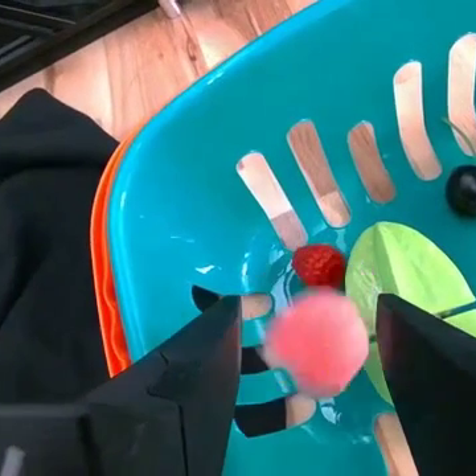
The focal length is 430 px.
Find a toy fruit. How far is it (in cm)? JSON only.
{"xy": [316, 258], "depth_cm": 20.8}
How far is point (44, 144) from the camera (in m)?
0.26
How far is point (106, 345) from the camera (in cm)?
14.5
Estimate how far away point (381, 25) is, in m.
0.16
